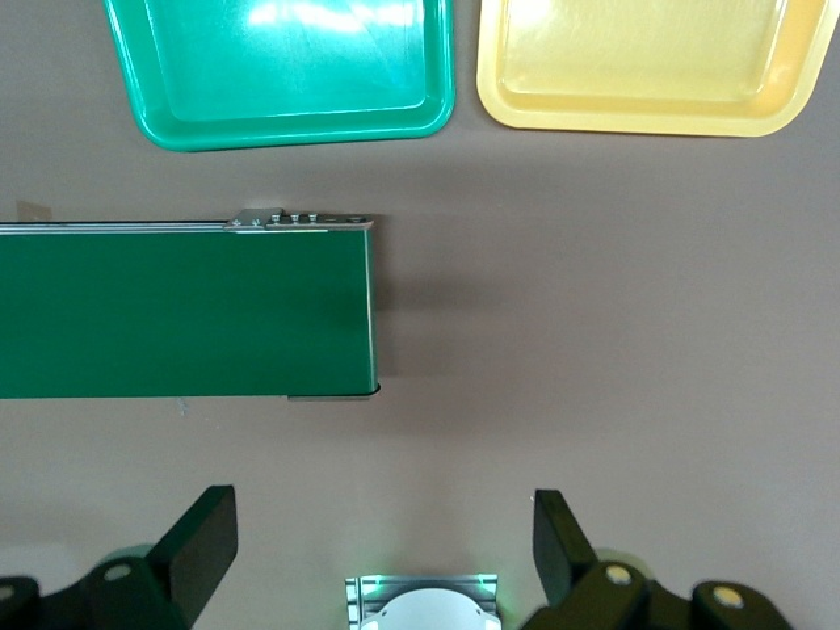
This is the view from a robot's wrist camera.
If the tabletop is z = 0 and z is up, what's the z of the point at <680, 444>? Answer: Roughly 0.0 cm
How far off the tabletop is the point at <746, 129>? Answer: Roughly 2.2 cm
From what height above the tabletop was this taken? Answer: Roughly 45.2 cm
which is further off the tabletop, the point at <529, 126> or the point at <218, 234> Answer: The point at <218, 234>
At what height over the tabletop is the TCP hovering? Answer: Roughly 32.9 cm
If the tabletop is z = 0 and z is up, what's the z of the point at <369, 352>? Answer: Roughly 6.6 cm
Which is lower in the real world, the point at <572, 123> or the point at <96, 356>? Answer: The point at <572, 123>
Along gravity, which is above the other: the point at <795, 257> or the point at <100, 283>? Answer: The point at <100, 283>
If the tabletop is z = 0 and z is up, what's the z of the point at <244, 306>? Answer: Roughly 7.0 cm
